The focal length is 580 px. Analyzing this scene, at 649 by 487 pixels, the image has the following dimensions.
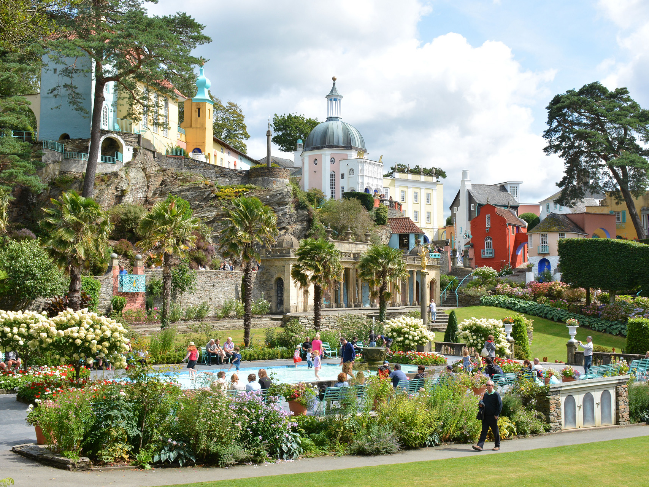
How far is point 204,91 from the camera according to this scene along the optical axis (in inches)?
2371

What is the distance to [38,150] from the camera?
40711mm

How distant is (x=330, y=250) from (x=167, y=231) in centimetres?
853

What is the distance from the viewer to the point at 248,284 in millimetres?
28639

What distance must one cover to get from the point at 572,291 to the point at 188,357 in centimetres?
3156

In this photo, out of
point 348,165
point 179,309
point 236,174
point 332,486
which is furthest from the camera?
point 348,165

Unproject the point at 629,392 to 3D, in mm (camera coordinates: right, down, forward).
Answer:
(8768, 4286, 16753)

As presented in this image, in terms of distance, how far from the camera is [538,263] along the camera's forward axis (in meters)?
53.6

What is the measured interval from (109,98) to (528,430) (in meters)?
41.9

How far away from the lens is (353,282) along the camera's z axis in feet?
149

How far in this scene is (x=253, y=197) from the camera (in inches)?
1190

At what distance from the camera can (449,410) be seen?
13.4 meters

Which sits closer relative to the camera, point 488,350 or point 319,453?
point 319,453

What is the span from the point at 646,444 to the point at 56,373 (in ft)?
47.1

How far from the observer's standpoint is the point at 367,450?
12024mm

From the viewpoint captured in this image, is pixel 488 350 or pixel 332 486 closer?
pixel 332 486

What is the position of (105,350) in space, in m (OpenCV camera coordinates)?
(-5.69, 2.78, 15.12)

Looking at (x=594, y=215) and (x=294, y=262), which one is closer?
(x=294, y=262)

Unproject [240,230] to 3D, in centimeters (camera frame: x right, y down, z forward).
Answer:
(-413, -63, 2870)

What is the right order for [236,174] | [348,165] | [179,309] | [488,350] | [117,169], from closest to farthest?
[488,350] < [179,309] < [117,169] < [236,174] < [348,165]

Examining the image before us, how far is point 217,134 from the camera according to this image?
238ft

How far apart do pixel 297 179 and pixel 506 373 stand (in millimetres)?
50677

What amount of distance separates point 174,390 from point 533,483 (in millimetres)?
6757
